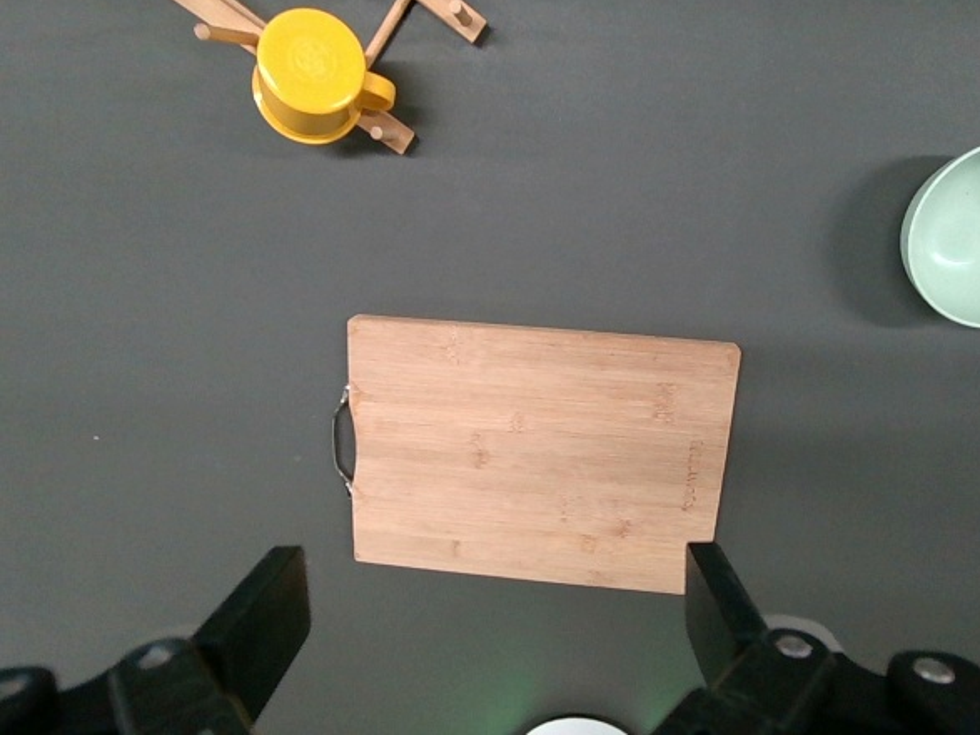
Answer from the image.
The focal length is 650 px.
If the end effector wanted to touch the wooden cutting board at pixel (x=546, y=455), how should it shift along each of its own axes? 0.6 inches right / 2.9 inches down / 15.7 inches forward
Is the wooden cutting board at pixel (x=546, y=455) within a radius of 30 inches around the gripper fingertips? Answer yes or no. yes
